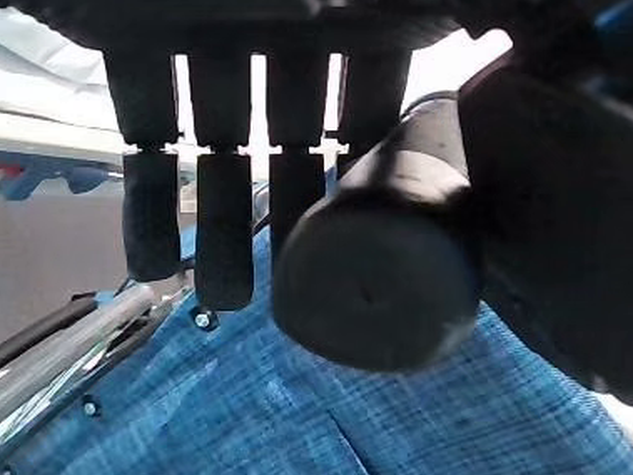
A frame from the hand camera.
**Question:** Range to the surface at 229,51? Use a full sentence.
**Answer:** The scene depth at the surface at 229,51 is 8.5 cm.

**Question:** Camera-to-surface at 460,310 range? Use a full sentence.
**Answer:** In camera coordinates, the surface at 460,310 has a depth of 6.7 cm.

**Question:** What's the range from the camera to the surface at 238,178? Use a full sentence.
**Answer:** The range from the camera to the surface at 238,178 is 11.5 cm.

